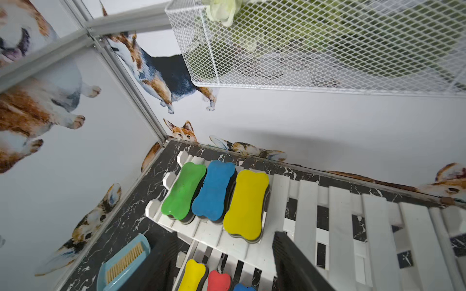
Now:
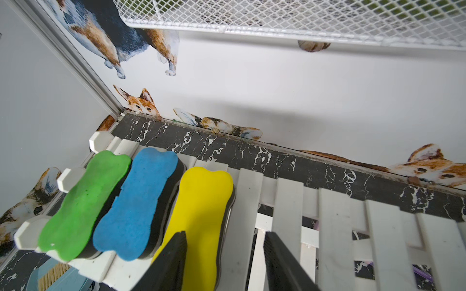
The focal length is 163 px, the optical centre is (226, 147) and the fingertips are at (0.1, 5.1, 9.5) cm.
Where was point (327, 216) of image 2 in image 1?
[334, 203]
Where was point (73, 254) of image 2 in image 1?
[182, 217]
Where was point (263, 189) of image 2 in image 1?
[290, 187]
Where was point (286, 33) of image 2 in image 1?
[300, 88]
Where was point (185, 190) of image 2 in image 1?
[240, 182]
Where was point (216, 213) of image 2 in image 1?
[262, 195]
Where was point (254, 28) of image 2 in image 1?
[279, 86]
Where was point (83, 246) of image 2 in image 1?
[187, 213]
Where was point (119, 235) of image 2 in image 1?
[206, 207]
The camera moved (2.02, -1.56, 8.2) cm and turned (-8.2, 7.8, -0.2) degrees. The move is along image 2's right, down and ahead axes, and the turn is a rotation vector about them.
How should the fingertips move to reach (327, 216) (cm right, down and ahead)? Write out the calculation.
Match in image 1: (334, 203)
Lens distortion: small
Without the rotation = (334, 203) rotated by (8.2, -7.8, 0.2) degrees = (301, 175)
Parallax in y = 175 - 216 = -41 px
Pixels from centre = 175 - 147 = 28 px
Depth = (focal length · move down - pixels from centre · move ahead) / parallax = (163 · (-1.56) - 28 · 8.2) / (-41) = (-254.28 - 229.6) / (-41) = -483.88 / (-41) = 11.8 cm
Right of the camera ≈ 7.4 cm
Down from the camera ≈ 4.6 cm
Offset = (right, down, depth) - fingertips = (7.4, 4.6, 11.8) - (0.1, 5.1, 9.5) = (7.3, -0.5, 2.3) cm
If I closed now, would that point be between the fingertips? no
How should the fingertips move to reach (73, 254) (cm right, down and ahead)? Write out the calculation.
Match in image 1: (182, 217)
Lens distortion: small
Without the rotation = (182, 217) rotated by (8.2, -7.8, 0.2) degrees = (160, 193)
Parallax in x = 160 - 73 = 87 px
Pixels from centre = 160 - 226 = -66 px
Depth = (focal length · move right - pixels from centre · move ahead) / parallax = (163 · 2.02 - (-66) · 8.2) / 87 = (329.26 - (-541.2)) / 87 = 870.46 / 87 = 10.0 cm
Right of the camera ≈ -9.3 cm
Down from the camera ≈ 6.2 cm
Offset = (right, down, depth) - fingertips = (-9.3, 6.2, 10.0) - (0.1, 5.1, 9.5) = (-9.4, 1.1, 0.5) cm
If I closed now, would that point be between the fingertips? no
